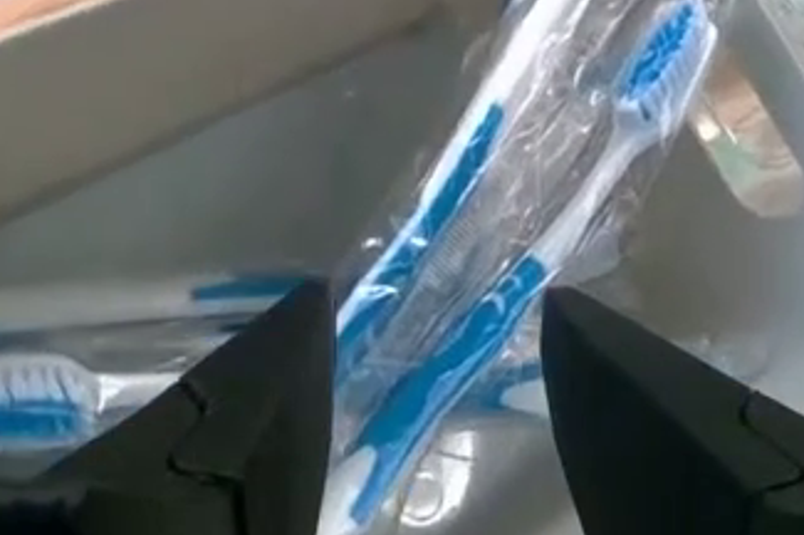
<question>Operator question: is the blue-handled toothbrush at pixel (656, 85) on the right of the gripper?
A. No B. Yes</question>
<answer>B.</answer>
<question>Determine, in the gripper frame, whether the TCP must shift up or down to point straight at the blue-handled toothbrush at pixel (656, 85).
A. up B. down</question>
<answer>A.</answer>
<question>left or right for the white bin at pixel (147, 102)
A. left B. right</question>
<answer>A.</answer>
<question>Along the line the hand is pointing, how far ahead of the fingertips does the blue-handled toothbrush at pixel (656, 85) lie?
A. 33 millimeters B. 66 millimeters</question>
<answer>B.</answer>
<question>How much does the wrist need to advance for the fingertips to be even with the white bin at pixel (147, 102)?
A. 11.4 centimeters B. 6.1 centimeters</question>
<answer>B.</answer>
